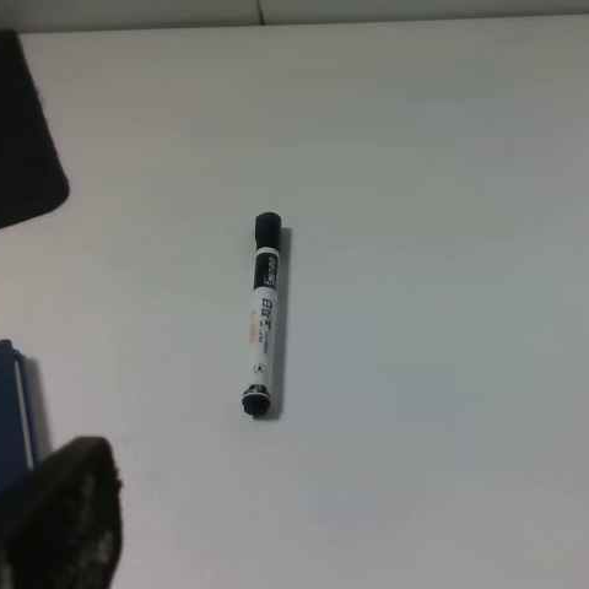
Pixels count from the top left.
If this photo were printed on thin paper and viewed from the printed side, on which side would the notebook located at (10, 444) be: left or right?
left

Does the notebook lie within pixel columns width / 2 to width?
no

